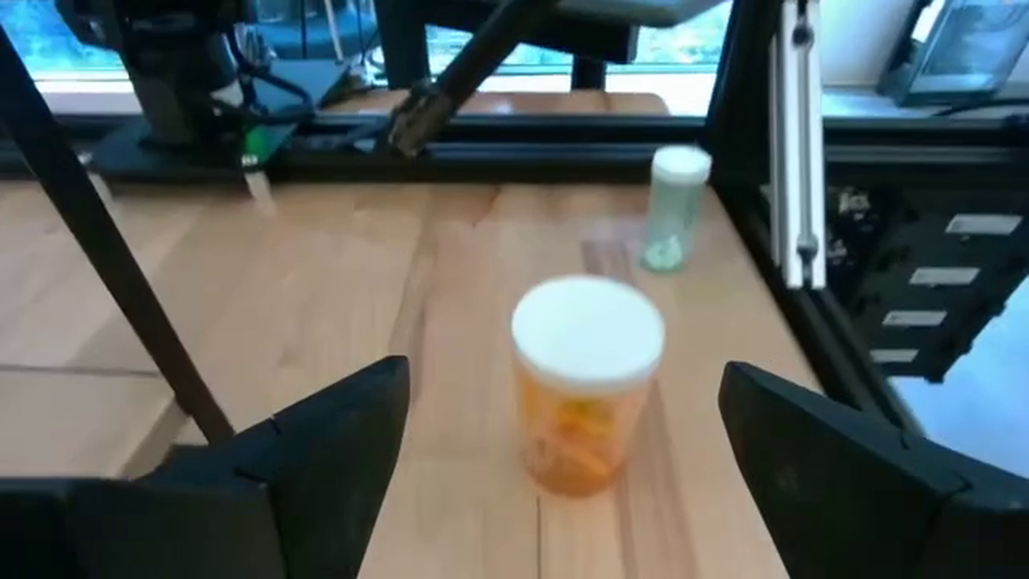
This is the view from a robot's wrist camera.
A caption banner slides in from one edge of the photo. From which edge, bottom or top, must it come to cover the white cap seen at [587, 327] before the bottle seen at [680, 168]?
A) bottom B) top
A
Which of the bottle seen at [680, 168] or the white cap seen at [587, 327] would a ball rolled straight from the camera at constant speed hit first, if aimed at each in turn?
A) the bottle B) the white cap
B
